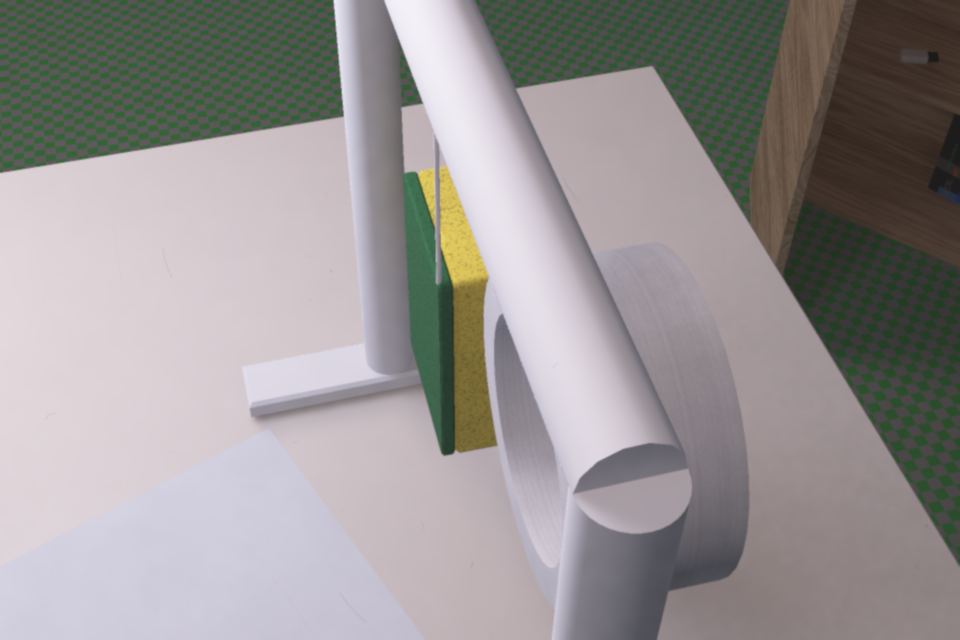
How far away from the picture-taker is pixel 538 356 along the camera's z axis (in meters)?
0.28

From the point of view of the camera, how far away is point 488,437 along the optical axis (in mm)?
545

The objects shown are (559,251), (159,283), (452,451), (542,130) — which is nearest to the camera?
(559,251)

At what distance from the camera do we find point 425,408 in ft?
2.25

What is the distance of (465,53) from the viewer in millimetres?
349

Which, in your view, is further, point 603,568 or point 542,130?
point 542,130

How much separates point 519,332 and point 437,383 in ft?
0.76

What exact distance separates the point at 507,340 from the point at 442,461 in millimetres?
278

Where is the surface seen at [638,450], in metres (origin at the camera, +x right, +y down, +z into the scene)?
(0.033, 0.027, 0.260)

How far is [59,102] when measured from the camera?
2.35 metres

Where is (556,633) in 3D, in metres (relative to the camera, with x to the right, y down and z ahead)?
(0.019, 0.078, 0.310)

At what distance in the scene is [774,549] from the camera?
24.72 inches

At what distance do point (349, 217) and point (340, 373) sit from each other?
139mm

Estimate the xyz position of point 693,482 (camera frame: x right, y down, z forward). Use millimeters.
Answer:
(56, 42, 326)

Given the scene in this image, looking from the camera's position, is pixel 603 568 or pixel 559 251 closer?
pixel 603 568

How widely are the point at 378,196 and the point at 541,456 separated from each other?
0.720 feet

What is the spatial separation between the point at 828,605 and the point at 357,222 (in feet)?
0.97

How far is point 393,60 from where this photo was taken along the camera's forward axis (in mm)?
539

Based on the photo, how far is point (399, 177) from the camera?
0.59 metres

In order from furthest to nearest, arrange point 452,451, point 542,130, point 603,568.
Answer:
point 542,130 > point 452,451 > point 603,568

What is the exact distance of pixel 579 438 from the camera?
26.5cm
